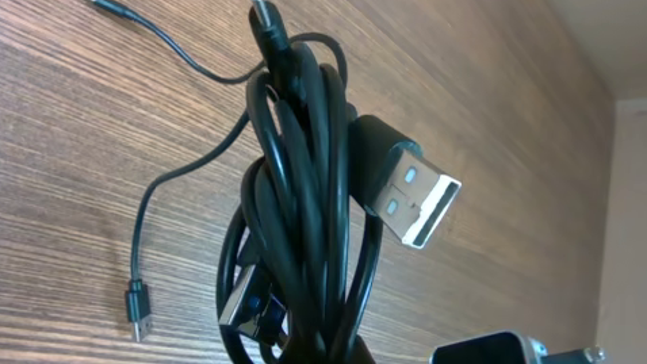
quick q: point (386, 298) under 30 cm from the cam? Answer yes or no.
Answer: no
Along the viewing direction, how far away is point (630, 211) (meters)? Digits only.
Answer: 0.759
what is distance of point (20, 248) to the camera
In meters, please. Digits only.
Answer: 0.214
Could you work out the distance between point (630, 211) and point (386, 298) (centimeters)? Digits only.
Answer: 61.4
